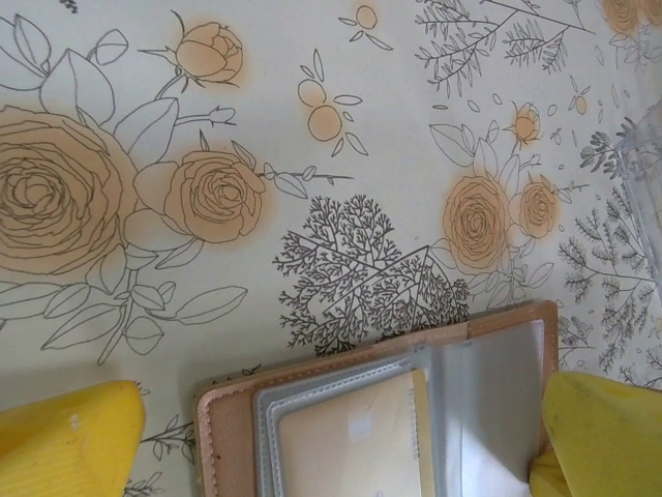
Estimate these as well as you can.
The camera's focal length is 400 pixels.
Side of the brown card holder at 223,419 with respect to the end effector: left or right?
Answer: From the hand's current position, the brown card holder at 223,419 is to the left.
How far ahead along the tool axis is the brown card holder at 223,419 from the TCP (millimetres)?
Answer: In the pointing direction, the distance still to close between the jaws and the brown card holder at 223,419 is 12 mm.
